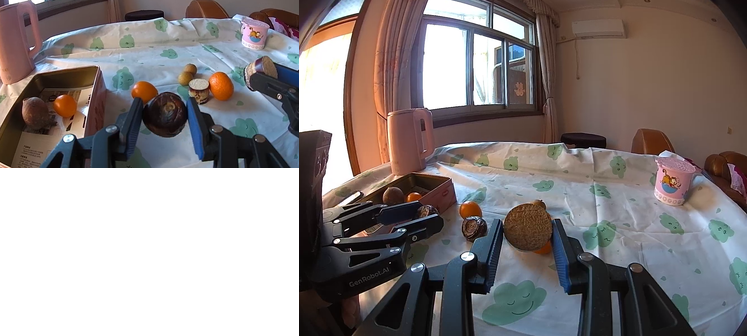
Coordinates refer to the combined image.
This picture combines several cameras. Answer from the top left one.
Prompt: Not the length, the width: how wide is the dark brown fruit at <165, 117> in centimeters? Number only.
Response: 3.6

Prompt: Which of the tablecloth at <145, 54> or the dark brown fruit at <165, 117> is the shorter distance from the camera?
Response: dark brown fruit

